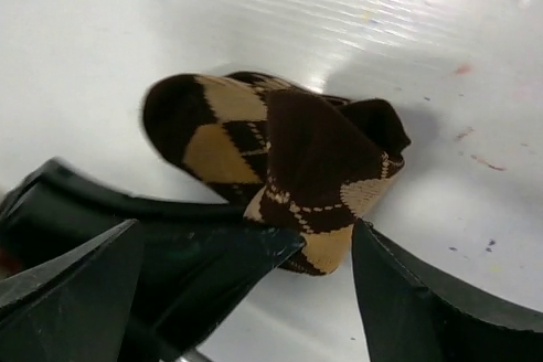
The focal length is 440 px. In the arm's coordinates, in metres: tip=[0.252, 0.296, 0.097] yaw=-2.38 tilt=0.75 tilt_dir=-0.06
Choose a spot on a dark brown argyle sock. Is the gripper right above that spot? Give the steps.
Dark brown argyle sock: at (309, 159)
Spot straight below the gripper: (345, 163)
Gap right in the image ≈ 0.006 m (as if seen from straight overhead; perspective puts the point's pixel left of the landing spot)
Gap up in the image ≈ 0.018 m
Image right, in the arm's axes = (cos(yaw), sin(yaw)) = (cos(-2.38), sin(-2.38)) = (-0.724, -0.690)
Image up, in the arm's axes = (-sin(yaw), cos(yaw)) = (0.690, -0.724)
Move = gap right × image right + gap up × image up = 0.006 × (-0.724, -0.690) + 0.018 × (0.690, -0.724) = (0.008, -0.017) m
Goal = tip + move = (0.252, 0.296) + (0.008, -0.017) = (0.260, 0.279) m
Length of the move = √(0.008² + (-0.017)²) = 0.019 m
Lined up (within 0.02 m)? 0.019 < 0.02, so yes
